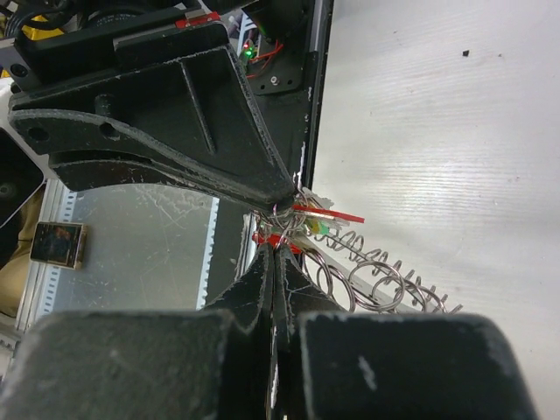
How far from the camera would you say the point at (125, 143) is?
14.4 cm.
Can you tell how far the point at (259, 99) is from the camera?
43.9 cm.
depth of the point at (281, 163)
13.6 cm.
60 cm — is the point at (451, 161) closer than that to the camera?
Yes.
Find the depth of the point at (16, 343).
61.6 cm.
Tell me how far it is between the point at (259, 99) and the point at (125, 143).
32.0 cm.
